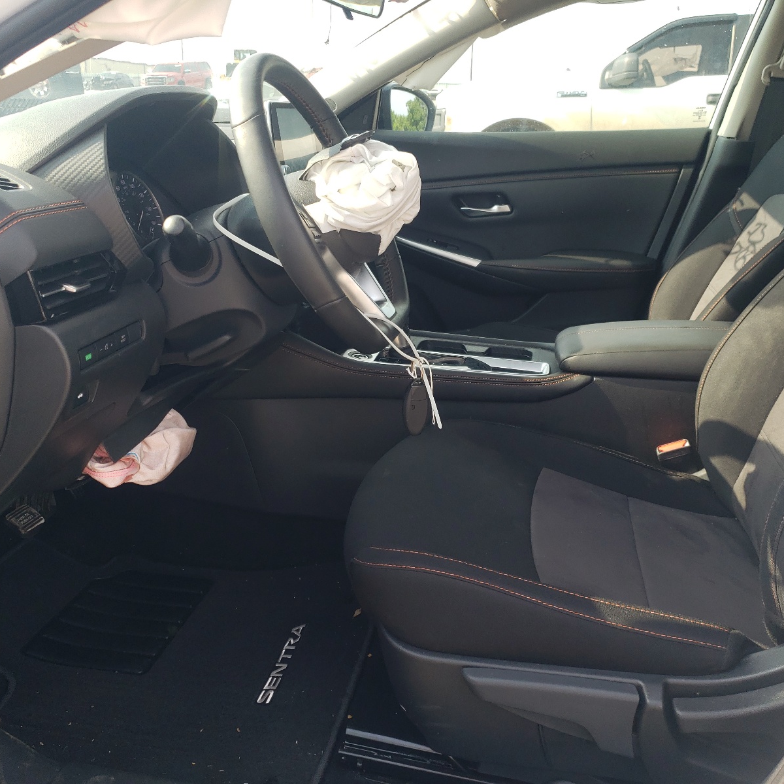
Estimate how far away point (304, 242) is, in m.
0.89
